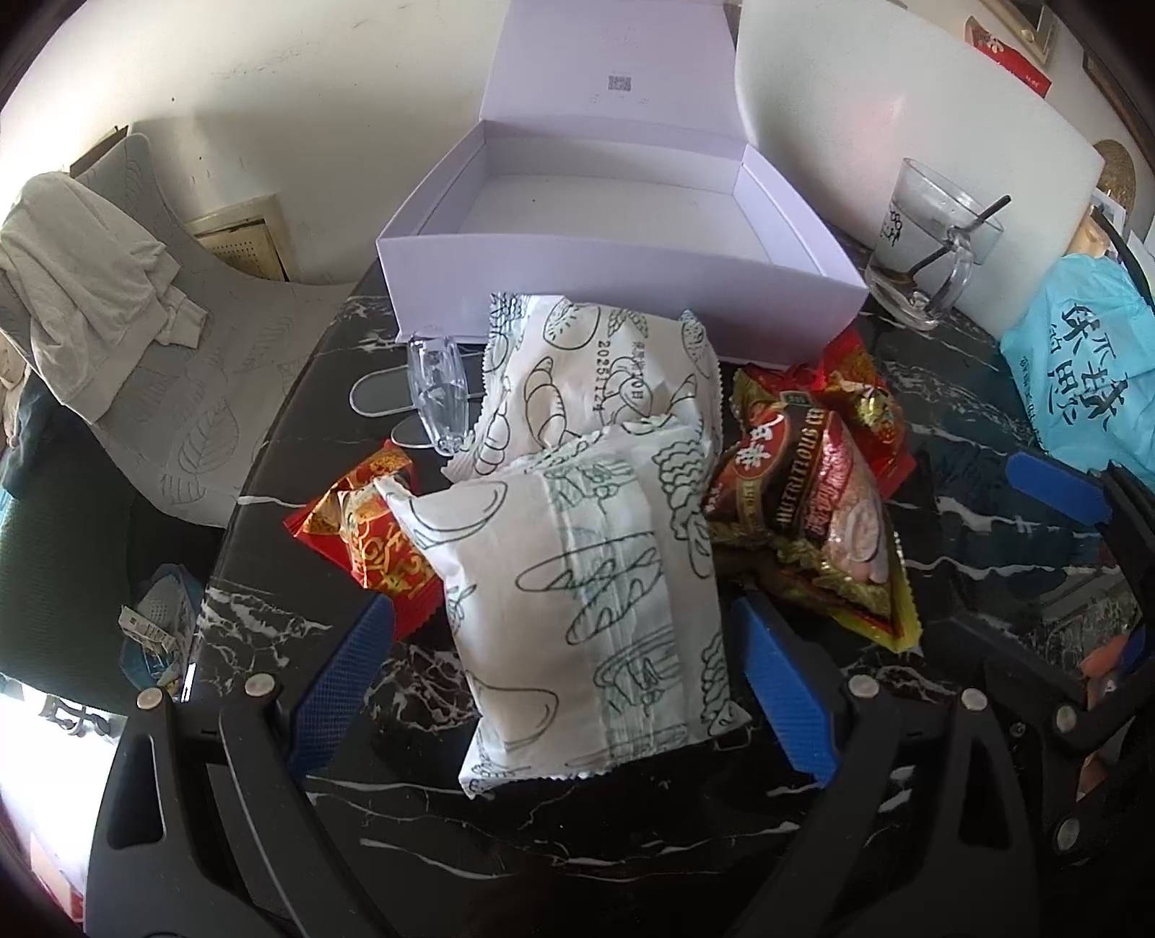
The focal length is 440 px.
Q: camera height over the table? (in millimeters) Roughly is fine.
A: 147 millimeters
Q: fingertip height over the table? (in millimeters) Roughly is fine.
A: 18 millimeters
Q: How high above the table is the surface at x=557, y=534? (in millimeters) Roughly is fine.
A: 62 millimeters
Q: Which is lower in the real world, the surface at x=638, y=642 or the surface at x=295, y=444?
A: the surface at x=295, y=444
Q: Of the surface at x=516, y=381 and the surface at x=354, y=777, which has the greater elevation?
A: the surface at x=516, y=381
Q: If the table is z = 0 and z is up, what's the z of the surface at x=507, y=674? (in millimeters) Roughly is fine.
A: 50 millimeters
